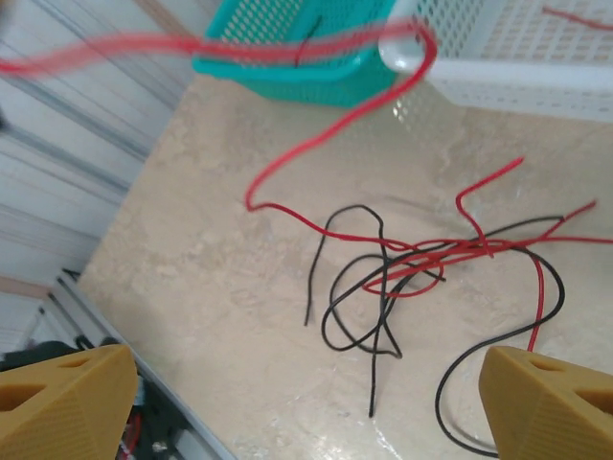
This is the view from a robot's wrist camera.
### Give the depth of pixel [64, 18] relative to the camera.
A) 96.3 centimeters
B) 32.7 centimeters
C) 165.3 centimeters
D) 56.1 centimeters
D)

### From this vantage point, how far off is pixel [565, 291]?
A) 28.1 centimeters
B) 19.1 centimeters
A)

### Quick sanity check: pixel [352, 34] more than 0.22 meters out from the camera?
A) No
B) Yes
B)

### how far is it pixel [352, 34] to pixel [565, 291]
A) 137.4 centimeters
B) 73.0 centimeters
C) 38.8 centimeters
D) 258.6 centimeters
C)

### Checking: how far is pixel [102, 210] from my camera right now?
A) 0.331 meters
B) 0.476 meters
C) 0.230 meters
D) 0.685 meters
D)

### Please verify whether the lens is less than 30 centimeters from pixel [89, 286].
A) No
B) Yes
A)

